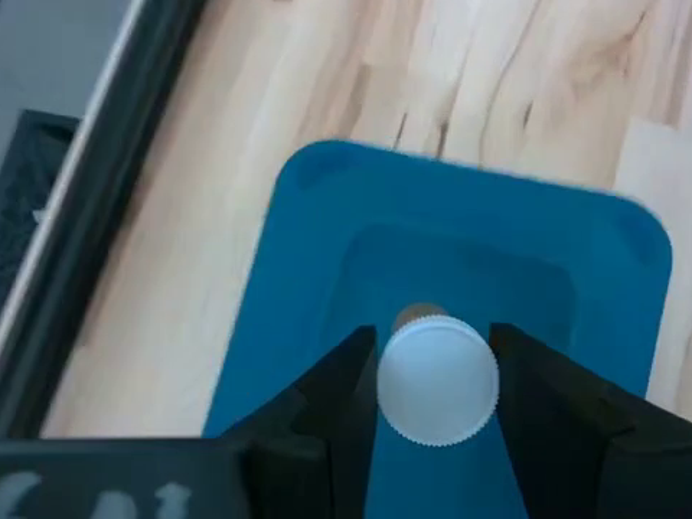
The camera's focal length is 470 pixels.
Where along the depth axis is the blue bin at (601, 274), counting from the camera? Use a full sentence.
The distance from the camera to the blue bin at (601, 274) is 169 millimetres.
As seen in the photo, which lies farther from the camera: the spot at (335, 32) or the spot at (427, 430)? Use a full sentence.
Of the pair the spot at (335, 32) and the spot at (427, 430), the one farther out is the spot at (335, 32).
What's farther from the viewpoint: the spot at (577, 291) or the spot at (84, 267)? Use a full sentence.
Between the spot at (577, 291) and the spot at (84, 267), the greater distance from the camera belongs to the spot at (84, 267).
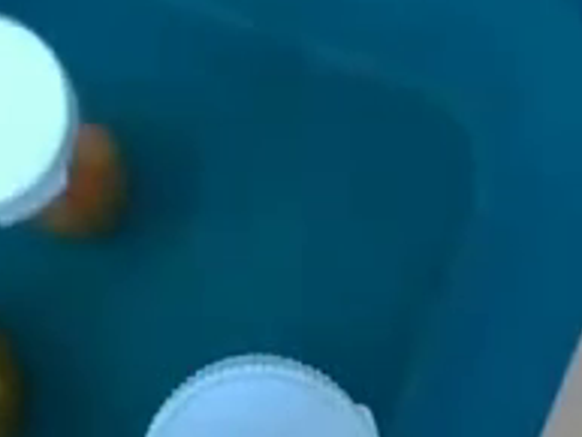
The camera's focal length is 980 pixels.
Where along the depth axis is the spot at (55, 155), counting from the camera? Use a full sentence.
The distance from the camera to the spot at (55, 155) is 128 millimetres.
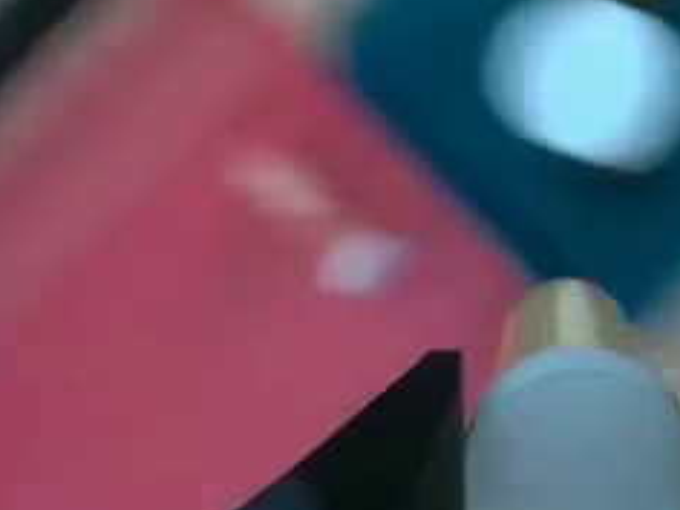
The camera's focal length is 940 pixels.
Where along the depth axis is the pale bottle at (580, 471), counting from the camera? Use a full sentence.
The distance from the camera to the pale bottle at (580, 471) is 98 millimetres.
